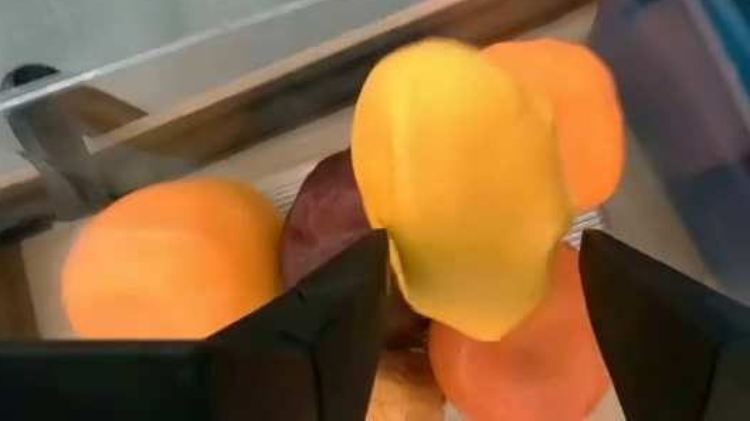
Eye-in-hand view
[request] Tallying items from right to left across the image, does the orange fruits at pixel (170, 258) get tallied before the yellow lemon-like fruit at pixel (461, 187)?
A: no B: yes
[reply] A
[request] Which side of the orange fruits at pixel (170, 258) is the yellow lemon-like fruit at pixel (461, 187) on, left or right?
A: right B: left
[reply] A
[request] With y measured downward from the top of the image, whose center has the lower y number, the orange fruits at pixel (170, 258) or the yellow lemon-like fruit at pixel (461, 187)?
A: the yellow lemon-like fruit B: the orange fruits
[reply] A
